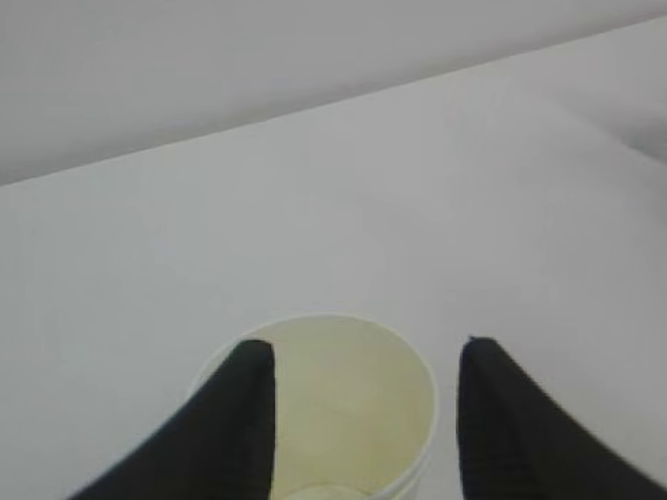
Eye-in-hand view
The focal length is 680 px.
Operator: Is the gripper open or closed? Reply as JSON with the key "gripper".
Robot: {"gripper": "open"}
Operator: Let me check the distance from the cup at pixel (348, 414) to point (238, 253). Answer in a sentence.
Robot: The Euclidean distance from the cup at pixel (348, 414) to point (238, 253) measures 0.167m.
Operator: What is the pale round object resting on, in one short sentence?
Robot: It appears to be resting on a plain whitish surface.
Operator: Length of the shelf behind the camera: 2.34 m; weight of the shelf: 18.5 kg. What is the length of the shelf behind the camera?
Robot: 2.34 m
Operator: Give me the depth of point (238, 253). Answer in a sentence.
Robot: The camera is separated from point (238, 253) by 0.389m.
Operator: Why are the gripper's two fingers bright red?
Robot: The fingers aren't red; they are black.
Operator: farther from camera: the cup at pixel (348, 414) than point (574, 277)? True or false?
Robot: false
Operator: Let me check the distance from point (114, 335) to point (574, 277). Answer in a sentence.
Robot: Point (114, 335) and point (574, 277) sit about 0.234m from each other.
